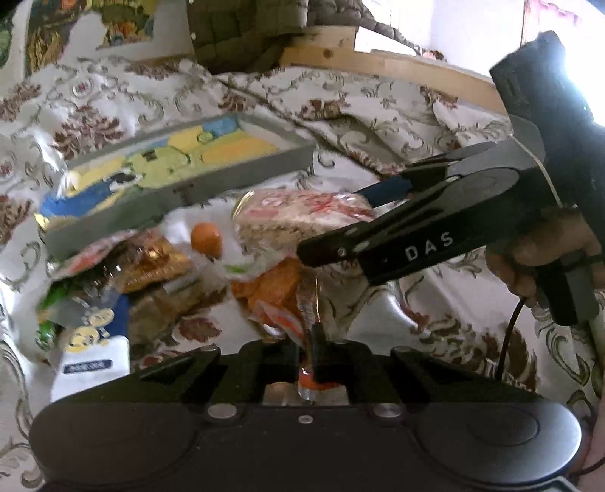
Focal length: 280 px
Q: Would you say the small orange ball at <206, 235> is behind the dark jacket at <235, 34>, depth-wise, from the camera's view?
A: no
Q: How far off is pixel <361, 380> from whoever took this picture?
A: 74 mm
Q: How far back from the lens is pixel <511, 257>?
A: 129 mm
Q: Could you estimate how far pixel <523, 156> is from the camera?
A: 99 mm
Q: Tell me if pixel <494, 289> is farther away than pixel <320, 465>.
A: yes
